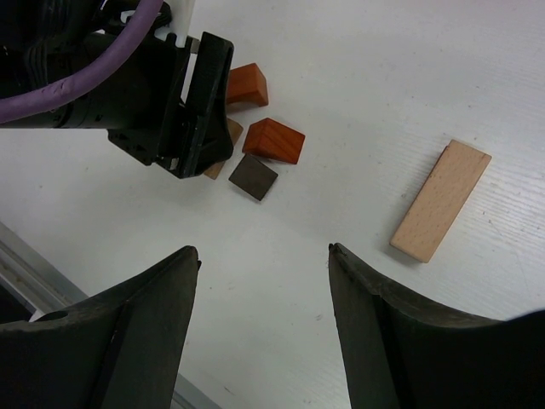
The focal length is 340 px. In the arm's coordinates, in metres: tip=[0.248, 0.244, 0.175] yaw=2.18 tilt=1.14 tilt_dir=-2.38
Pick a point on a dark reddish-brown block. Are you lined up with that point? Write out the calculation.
Dark reddish-brown block: at (247, 87)
Going straight down, the gripper lands at: (325, 268)
Offset right in the image ≈ -0.056 m
Offset up in the image ≈ 0.162 m
Image right, in the arm's axes = (cos(yaw), sin(yaw)) = (cos(2.18), sin(2.18)) = (-0.572, 0.820)
Image up, in the arm's axes = (-sin(yaw), cos(yaw)) = (-0.820, -0.572)
Move = offset right * image right + offset up * image up = -0.056 * (-0.572, 0.820) + 0.162 * (-0.820, -0.572) = (-0.101, -0.139) m
Goal = tip + move = (0.248, 0.244) + (-0.101, -0.139) = (0.147, 0.105) m
Length of the move = sqrt((-0.101)^2 + (-0.139)^2) = 0.172 m
Lined up (within 0.02 m)? 0.172 >= 0.02, so no
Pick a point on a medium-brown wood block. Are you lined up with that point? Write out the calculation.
Medium-brown wood block: at (461, 165)
Going straight down, the gripper lands at: (325, 268)
Offset right in the image ≈ 0.107 m
Offset up in the image ≈ 0.067 m
Image right, in the arm's axes = (cos(yaw), sin(yaw)) = (cos(2.18), sin(2.18)) = (-0.572, 0.820)
Image up, in the arm's axes = (-sin(yaw), cos(yaw)) = (-0.820, -0.572)
Move = offset right * image right + offset up * image up = 0.107 * (-0.572, 0.820) + 0.067 * (-0.820, -0.572) = (-0.116, 0.049) m
Goal = tip + move = (0.248, 0.244) + (-0.116, 0.049) = (0.132, 0.293) m
Length of the move = sqrt((-0.116)^2 + 0.049^2) = 0.126 m
Lined up (within 0.02 m)? 0.126 >= 0.02, so no
